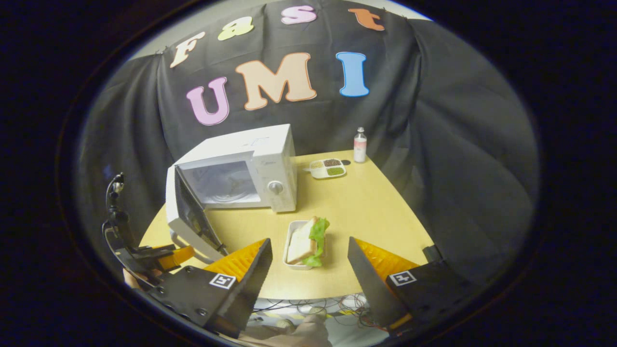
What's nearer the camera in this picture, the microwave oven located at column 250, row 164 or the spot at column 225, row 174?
The microwave oven located at column 250, row 164.
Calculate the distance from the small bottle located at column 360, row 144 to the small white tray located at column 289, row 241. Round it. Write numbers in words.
Fifty-six centimetres.
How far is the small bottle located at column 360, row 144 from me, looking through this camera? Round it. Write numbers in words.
Sixty-eight centimetres.
